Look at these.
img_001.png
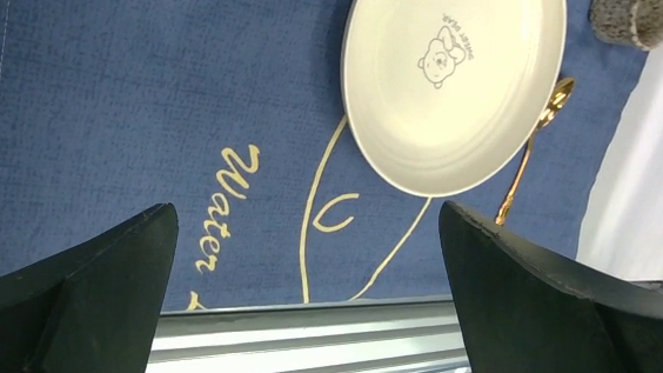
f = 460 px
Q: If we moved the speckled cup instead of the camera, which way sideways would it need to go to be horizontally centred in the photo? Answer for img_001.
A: left
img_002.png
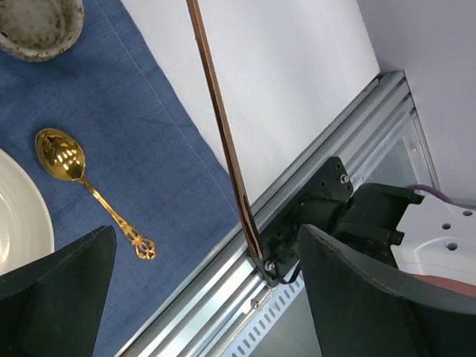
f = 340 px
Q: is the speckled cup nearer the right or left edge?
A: left
